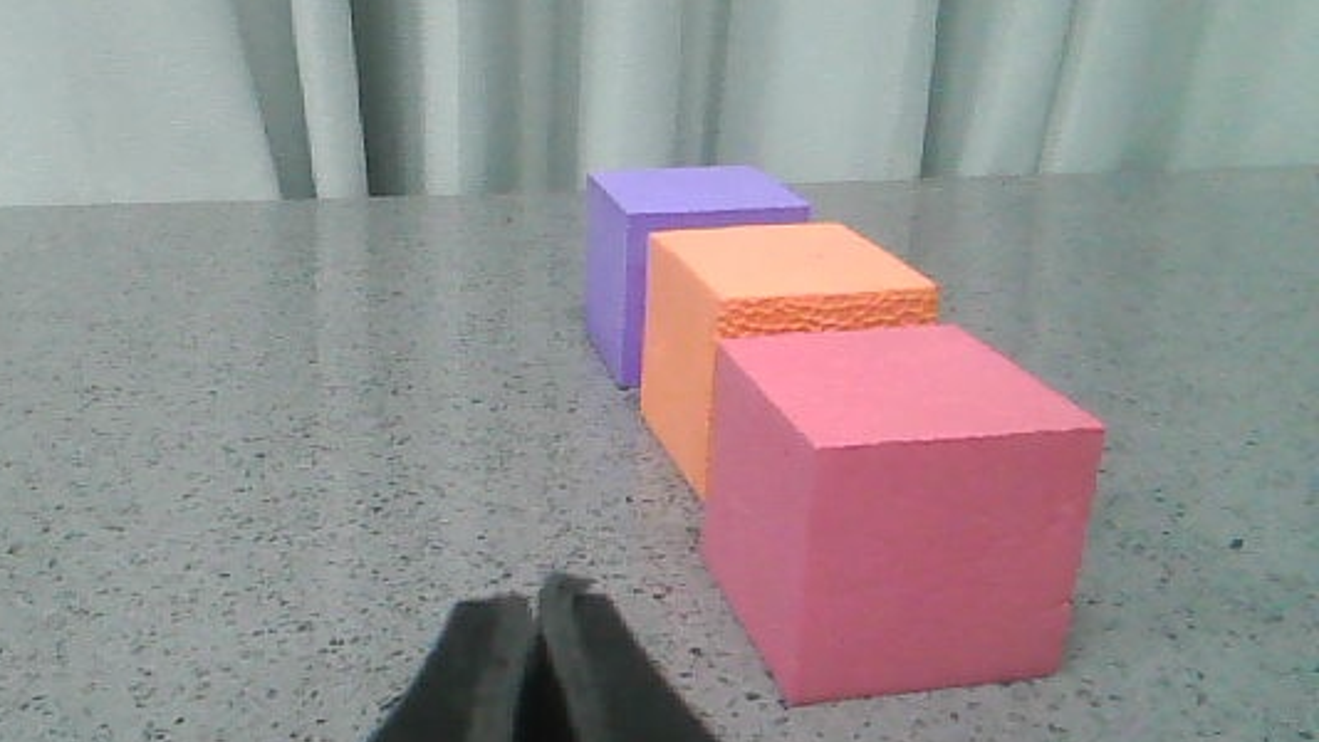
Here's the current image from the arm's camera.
Compute the depth of the pink-red cube near (897, 505) in camera coordinates. Roughly is fine.
Around 9 inches.
Confirm or deny: the pink-red cube near (897, 505) is wider than 1.6 inches. Reply YES or NO.
YES.
The purple cube near (691, 196) to the orange cube near (773, 312), how far? Roughly is fine.
Around 4 inches.
